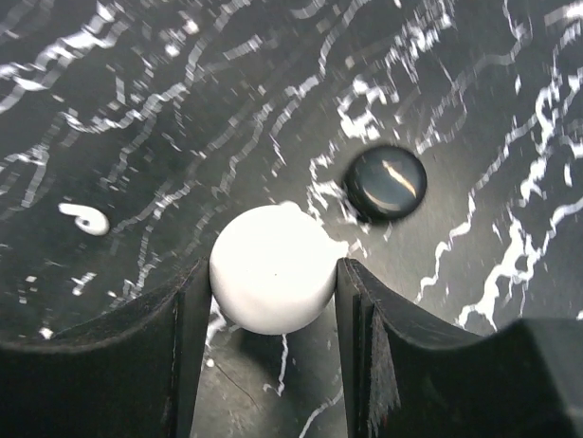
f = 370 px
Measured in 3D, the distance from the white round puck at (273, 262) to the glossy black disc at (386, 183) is 4.3in.
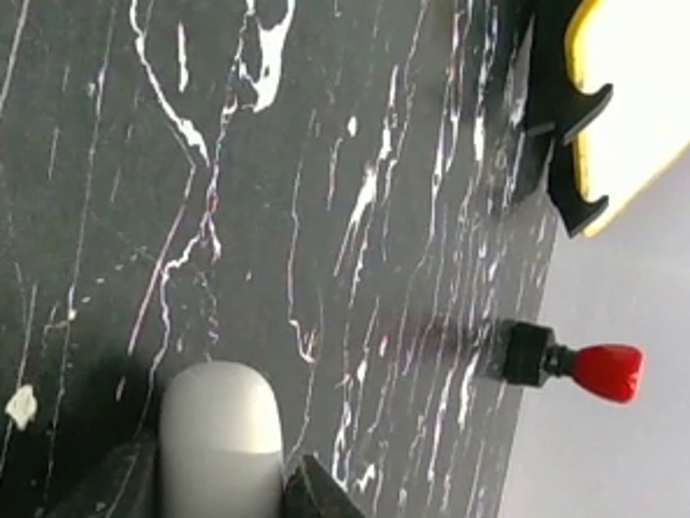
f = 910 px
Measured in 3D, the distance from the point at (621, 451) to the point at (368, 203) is 20.2in.
